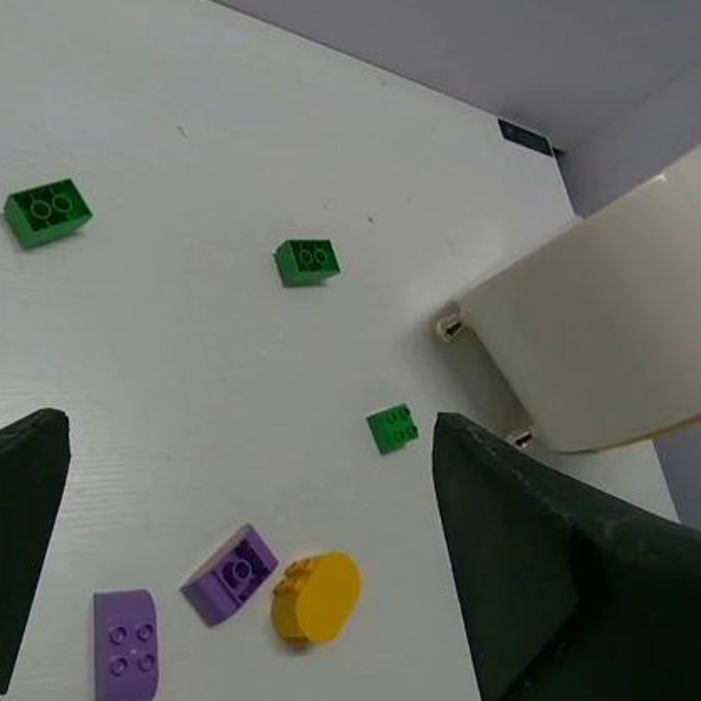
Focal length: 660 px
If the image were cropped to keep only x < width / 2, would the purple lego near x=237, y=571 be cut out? No.
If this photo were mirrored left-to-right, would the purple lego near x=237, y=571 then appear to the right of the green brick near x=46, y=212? No.
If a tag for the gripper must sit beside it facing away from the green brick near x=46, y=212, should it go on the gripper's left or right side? Right.
